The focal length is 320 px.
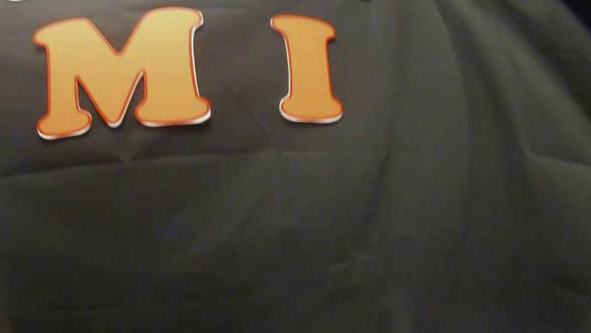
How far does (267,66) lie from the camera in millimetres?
704

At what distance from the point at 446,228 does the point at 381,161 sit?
1.196 feet

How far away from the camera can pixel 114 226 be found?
22.84 inches

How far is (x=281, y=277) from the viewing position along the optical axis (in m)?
0.727

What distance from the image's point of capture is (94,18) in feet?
1.828

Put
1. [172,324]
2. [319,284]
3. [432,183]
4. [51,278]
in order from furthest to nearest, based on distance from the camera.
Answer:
1. [432,183]
2. [319,284]
3. [172,324]
4. [51,278]

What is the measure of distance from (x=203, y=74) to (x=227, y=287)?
551 millimetres

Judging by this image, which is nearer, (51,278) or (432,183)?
(51,278)

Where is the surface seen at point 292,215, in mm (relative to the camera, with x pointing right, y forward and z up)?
(-6, 732, -127)

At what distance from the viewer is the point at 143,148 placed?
604 millimetres

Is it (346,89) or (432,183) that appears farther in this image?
(432,183)

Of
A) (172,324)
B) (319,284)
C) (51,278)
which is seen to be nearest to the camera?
(51,278)

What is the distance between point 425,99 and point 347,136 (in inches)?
12.69

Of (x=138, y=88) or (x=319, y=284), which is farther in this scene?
(x=319, y=284)

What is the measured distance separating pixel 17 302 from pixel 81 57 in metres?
0.689

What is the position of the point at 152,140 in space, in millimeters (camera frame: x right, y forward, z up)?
(-284, 612, 70)

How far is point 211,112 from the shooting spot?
657 millimetres

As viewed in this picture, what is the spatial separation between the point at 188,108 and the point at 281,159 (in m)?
0.235

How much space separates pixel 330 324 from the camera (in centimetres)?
79.4

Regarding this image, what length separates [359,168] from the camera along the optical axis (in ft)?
2.617

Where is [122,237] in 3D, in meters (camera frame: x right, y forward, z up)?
(-0.359, 0.587, -0.163)

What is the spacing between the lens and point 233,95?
67.5 centimetres

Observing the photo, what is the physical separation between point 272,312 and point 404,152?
59.5 cm
